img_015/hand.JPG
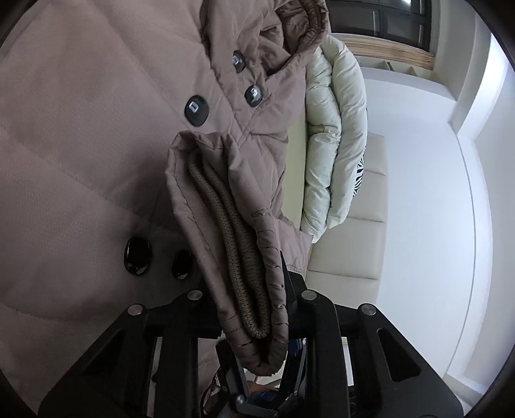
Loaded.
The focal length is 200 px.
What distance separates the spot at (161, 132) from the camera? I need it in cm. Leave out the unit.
11.6
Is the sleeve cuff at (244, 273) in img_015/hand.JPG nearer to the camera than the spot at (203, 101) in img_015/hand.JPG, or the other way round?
sleeve cuff at (244, 273) in img_015/hand.JPG
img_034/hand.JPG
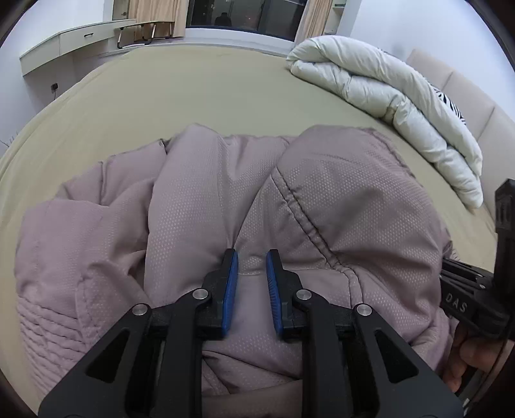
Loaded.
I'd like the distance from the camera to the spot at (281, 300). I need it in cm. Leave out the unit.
7.7
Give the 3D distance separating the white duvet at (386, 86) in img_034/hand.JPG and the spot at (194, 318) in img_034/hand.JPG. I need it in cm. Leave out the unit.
81.4
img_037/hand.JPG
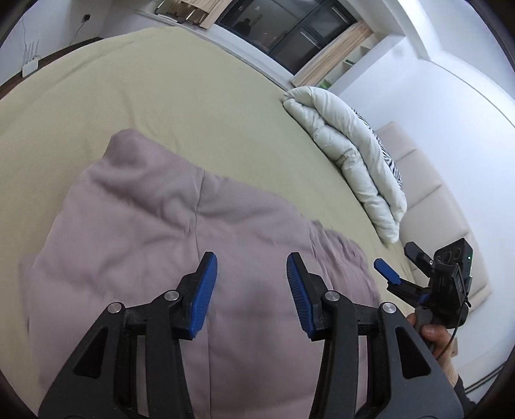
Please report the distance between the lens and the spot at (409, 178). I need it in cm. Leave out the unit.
146.1
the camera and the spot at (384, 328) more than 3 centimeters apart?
Yes
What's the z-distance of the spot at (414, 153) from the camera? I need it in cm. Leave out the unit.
145.2
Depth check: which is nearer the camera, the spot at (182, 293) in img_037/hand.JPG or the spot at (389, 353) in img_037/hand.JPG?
spot at (389, 353) in img_037/hand.JPG
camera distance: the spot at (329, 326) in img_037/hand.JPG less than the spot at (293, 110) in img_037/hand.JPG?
Yes
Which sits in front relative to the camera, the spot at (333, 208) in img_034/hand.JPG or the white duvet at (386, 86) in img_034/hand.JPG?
spot at (333, 208) in img_034/hand.JPG
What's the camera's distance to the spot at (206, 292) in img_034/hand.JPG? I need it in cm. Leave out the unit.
7.8
